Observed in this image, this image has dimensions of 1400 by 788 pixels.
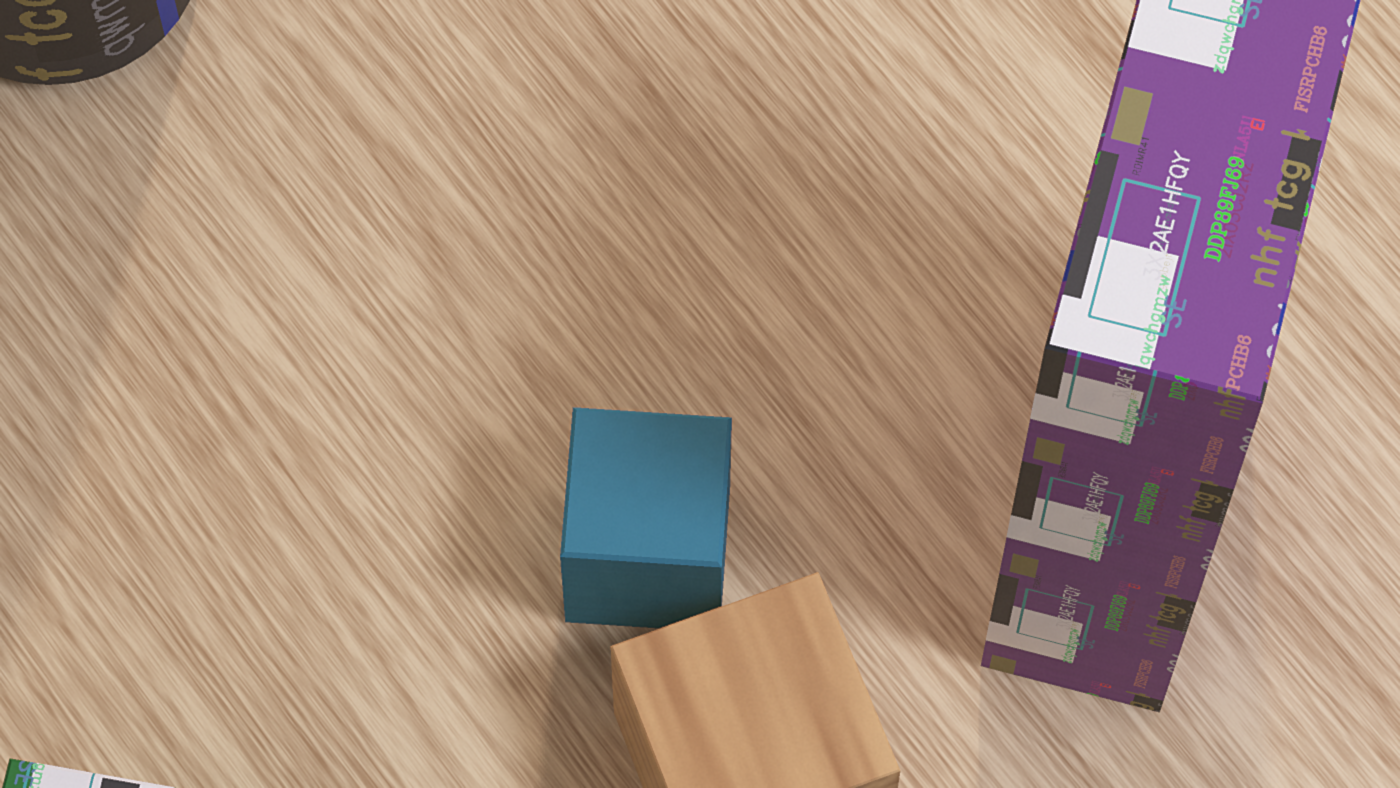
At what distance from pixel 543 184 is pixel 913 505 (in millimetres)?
113

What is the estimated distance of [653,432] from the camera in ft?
2.971

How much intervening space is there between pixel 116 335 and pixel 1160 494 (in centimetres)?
26.5

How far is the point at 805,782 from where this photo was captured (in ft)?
2.869

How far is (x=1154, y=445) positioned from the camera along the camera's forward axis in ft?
2.600

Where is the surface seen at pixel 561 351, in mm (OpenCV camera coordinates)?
(-31, -9, 960)

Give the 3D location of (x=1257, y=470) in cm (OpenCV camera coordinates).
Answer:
(12.3, 1.7, 95.0)

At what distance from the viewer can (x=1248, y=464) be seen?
37.41 inches

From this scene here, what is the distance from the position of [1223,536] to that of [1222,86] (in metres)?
0.183

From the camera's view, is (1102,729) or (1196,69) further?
(1102,729)

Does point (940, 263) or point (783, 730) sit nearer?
point (783, 730)

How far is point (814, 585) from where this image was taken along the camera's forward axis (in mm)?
890

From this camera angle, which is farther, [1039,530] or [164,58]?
[164,58]

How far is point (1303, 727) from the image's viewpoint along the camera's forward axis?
92.7 centimetres

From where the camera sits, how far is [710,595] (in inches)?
35.91

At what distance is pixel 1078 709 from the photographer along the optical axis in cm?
92.9

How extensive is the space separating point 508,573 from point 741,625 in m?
0.074
